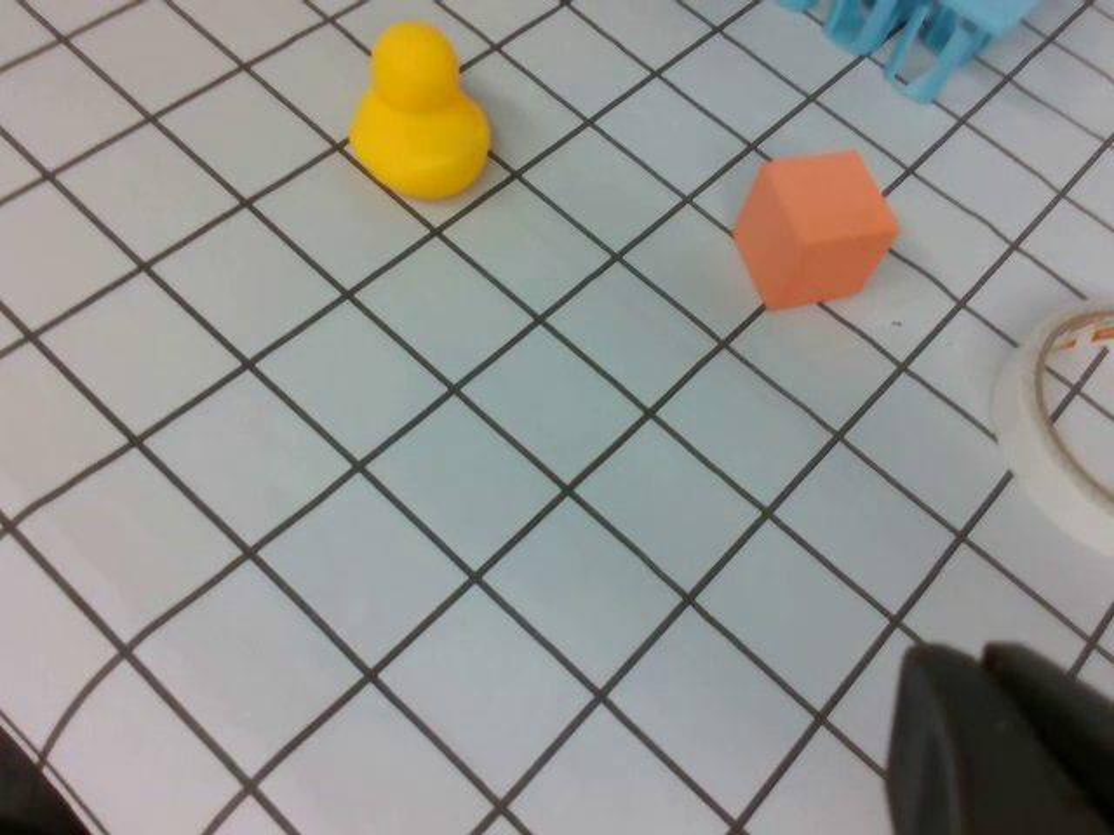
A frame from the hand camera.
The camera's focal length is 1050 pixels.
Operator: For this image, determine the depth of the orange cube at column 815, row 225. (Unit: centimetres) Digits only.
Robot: 34.7
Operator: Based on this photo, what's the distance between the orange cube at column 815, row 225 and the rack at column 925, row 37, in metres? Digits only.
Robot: 0.165
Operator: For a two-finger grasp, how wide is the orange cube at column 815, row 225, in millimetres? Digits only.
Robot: 54
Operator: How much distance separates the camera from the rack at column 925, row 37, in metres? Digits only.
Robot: 0.454
